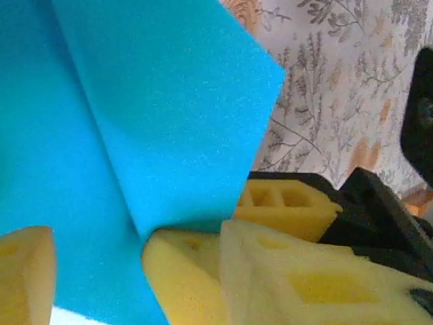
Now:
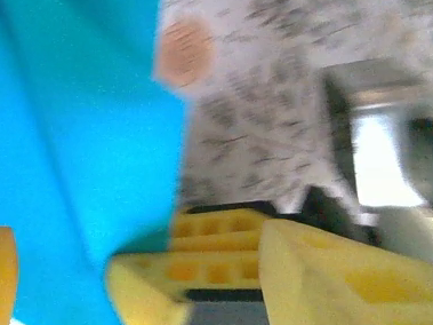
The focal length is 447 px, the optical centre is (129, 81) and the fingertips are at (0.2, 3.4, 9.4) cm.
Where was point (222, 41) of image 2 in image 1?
[268, 16]
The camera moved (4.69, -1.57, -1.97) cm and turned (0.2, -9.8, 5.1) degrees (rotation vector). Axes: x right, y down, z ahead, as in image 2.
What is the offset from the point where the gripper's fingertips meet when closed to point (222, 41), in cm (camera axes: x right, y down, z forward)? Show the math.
Same point in image 1: (268, 16)
Lens distortion: small
With the camera's turn undone = (268, 16) rotated by (-0.2, 9.8, -5.1) degrees = (350, -3)
Parallax in x = 350 - 222 = 128 px
Pixels from centre = 350 - 129 = 221 px
Depth = (focal length * move right - pixels from centre * move ahead) / parallax = (447 * 4.69 - 221 * (-1.97)) / 128 = (2096.43 - (-435.37)) / 128 = 2531.8 / 128 = 19.8 cm
Right of the camera = (x - centre x) * depth / focal length = (222 - 129) * 19.8 / 447 = 4.1 cm
Down from the camera = (y - centre y) * depth / focal length = (41 - 81) * 19.8 / 447 = -1.8 cm
Offset = (right, down, depth) - fingertips = (4.1, -1.8, 19.8) - (0.2, 3.4, 9.4) = (3.9, -5.2, 10.4) cm
Between the fingers? no
